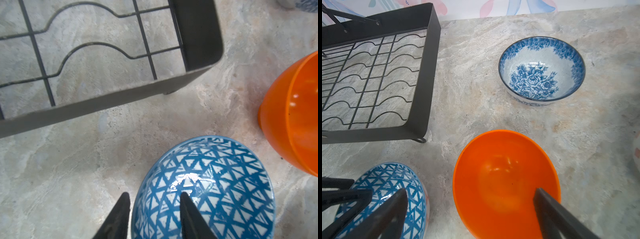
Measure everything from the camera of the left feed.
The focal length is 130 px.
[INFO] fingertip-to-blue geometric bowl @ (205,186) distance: 3 inches
